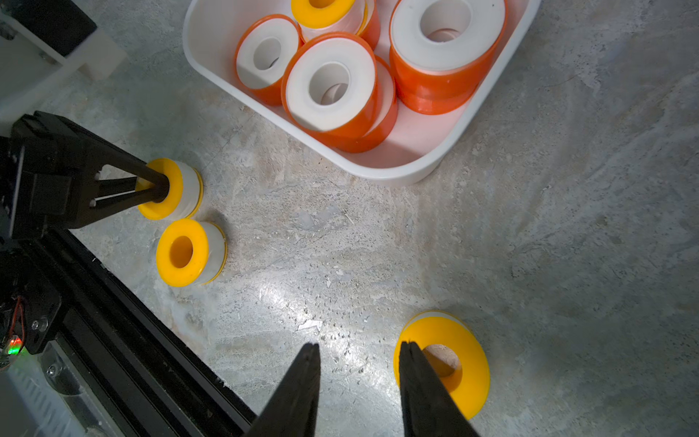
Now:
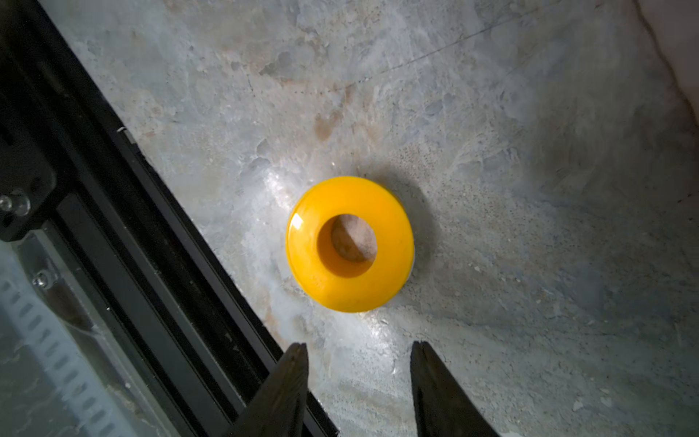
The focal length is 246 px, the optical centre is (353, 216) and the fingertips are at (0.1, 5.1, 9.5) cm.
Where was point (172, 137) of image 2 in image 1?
[117, 250]
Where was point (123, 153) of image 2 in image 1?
[95, 271]
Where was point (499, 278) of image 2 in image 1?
[268, 236]
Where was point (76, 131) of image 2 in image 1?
[74, 272]
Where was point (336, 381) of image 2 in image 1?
[214, 345]
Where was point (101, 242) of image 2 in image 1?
[85, 329]
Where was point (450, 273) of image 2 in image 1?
[247, 247]
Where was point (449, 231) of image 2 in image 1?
[240, 226]
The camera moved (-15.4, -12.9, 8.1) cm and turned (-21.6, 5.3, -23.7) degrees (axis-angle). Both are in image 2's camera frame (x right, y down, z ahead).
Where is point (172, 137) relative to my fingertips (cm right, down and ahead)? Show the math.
In image 1: (117, 250)
Lens distortion: small, but non-square pixels can throw off triangulation
Depth by eye: about 14.2 cm
Right of the camera: about -10.5 cm
Down from the camera: about -4.3 cm
From the fingertips = (right, down, depth) - fingertips = (-10.5, -4.3, 14.2) - (0.1, 5.1, 9.5) = (-10.6, -9.4, 4.7) cm
Would closing now pinch that exact spot? no
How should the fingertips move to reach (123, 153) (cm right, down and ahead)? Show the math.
In image 1: (95, 271)
Lens distortion: small, but non-square pixels can throw off triangulation
Depth by eye: about 15.0 cm
Right of the camera: about -14.1 cm
Down from the camera: about -3.6 cm
From the fingertips = (right, down, depth) - fingertips = (-14.1, -3.6, 15.0) - (0.1, 5.1, 9.5) = (-14.2, -8.7, 5.5) cm
Would closing now pinch that exact spot? no
